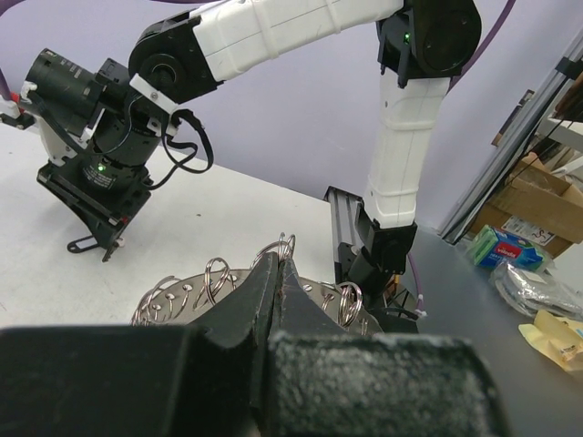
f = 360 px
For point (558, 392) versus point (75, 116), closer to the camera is point (75, 116).
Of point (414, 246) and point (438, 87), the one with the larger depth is point (414, 246).
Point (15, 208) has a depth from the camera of 466 millimeters.
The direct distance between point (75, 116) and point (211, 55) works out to 135 millimeters.
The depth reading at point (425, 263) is 710 millimeters.
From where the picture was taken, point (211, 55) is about 300 millimeters away.
